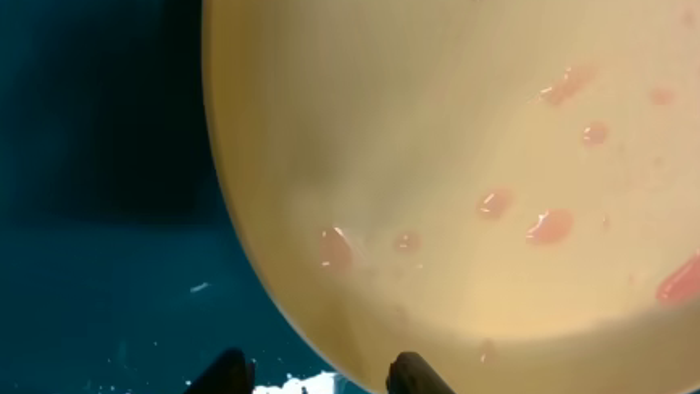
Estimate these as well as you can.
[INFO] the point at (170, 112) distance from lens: 10.8 cm
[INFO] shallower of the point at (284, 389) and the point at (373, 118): the point at (373, 118)
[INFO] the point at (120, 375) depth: 12.3 cm
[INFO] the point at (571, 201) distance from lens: 13.5 cm
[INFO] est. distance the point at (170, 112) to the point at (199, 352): 5.9 cm
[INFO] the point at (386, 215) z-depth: 11.8 cm
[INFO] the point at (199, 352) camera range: 12.7 cm
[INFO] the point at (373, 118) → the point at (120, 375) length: 8.5 cm
